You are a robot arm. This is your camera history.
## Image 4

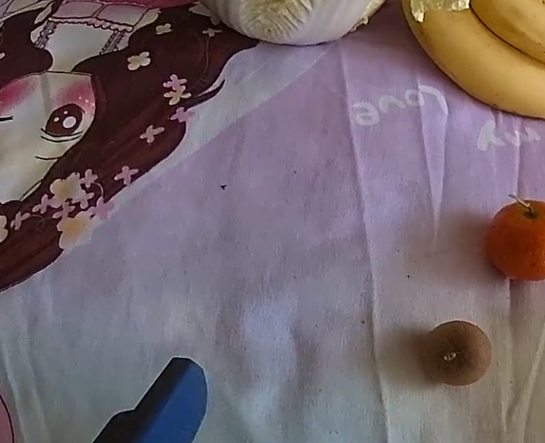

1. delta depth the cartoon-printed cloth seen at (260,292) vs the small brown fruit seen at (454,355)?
2.6 cm
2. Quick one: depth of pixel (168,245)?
18.3 cm
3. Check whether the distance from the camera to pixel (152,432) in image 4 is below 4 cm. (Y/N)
N
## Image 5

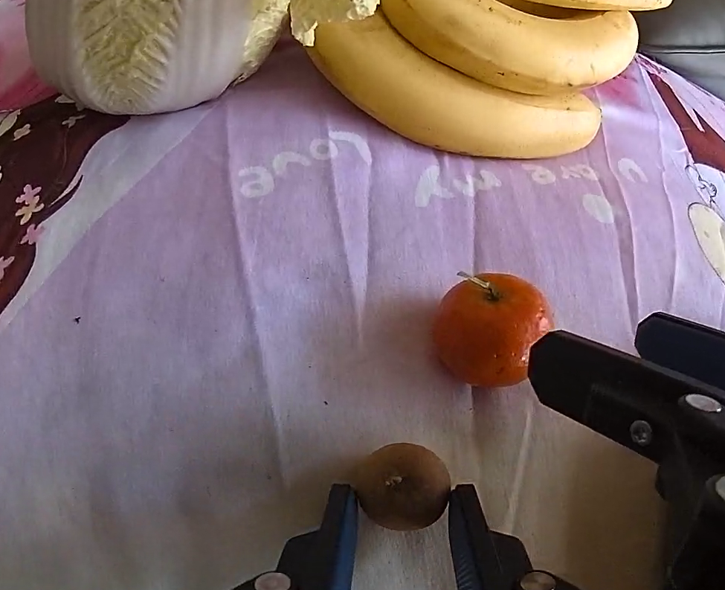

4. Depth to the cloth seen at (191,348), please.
12.9 cm
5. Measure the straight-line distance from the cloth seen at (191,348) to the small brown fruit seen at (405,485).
7.4 cm
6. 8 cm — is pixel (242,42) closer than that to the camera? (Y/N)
N
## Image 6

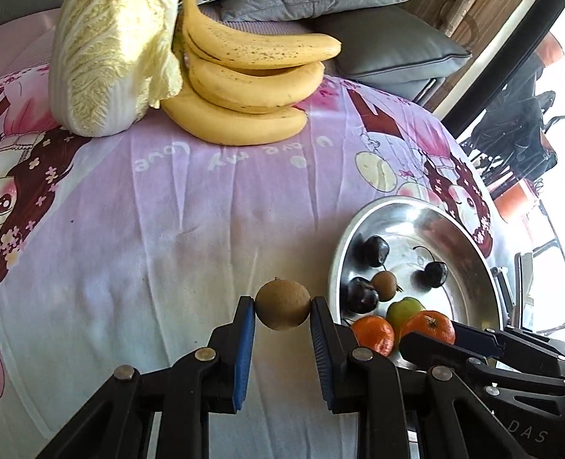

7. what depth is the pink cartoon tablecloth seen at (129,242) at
17.1 cm
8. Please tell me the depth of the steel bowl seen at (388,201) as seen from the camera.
23.6 cm
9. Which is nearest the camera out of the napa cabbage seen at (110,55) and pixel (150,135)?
the napa cabbage seen at (110,55)
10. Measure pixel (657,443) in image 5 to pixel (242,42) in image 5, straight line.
17.1 cm
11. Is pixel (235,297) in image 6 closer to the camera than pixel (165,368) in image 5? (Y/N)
N
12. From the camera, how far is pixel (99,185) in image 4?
19.5 cm
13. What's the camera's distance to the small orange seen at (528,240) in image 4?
16.6 cm
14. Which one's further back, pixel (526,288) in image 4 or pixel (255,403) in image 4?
pixel (526,288) in image 4
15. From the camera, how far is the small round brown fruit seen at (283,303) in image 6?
11.1 cm
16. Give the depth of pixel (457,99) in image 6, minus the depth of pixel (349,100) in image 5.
53.1 cm
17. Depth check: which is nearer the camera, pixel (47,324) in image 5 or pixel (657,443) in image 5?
pixel (657,443) in image 5
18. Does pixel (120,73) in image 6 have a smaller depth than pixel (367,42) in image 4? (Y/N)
Y
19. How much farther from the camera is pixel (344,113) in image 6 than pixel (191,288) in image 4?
17.0 cm
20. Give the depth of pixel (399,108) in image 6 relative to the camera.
42.4 cm
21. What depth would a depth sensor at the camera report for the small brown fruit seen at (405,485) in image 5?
10.6 cm
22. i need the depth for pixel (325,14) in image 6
46.1 cm
